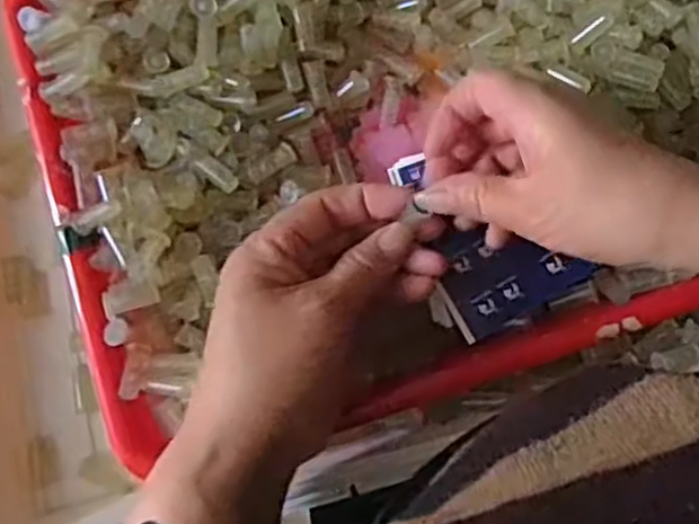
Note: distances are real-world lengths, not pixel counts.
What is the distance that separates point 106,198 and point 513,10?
0.218m

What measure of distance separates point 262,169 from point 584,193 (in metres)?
0.168

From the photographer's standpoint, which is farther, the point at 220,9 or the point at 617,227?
the point at 220,9

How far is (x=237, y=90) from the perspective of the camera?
0.394m

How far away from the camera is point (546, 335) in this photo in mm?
376

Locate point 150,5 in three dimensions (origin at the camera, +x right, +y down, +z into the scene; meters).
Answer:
(-0.096, -0.126, 0.388)

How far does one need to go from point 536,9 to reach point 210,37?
0.536 ft

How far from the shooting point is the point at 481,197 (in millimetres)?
325

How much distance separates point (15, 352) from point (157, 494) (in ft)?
0.529

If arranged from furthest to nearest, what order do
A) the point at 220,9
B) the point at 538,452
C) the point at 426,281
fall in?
the point at 220,9 > the point at 426,281 > the point at 538,452

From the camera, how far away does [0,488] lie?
1.363ft

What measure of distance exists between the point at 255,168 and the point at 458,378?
0.463 feet

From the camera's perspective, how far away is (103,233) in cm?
38.8

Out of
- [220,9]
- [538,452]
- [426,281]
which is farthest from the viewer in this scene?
[220,9]

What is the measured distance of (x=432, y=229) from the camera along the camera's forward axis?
35.9cm

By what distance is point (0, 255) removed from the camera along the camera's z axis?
1.467 ft

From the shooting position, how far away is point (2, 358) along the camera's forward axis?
1.419 ft

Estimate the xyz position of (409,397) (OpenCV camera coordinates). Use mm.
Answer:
(29, 61, 372)

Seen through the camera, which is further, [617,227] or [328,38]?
[328,38]

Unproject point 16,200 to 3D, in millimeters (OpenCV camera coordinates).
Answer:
(-180, -37, 460)

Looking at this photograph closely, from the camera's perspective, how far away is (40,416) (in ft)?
1.434

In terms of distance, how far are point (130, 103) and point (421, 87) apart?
14.6 cm

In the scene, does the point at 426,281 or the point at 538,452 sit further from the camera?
the point at 426,281
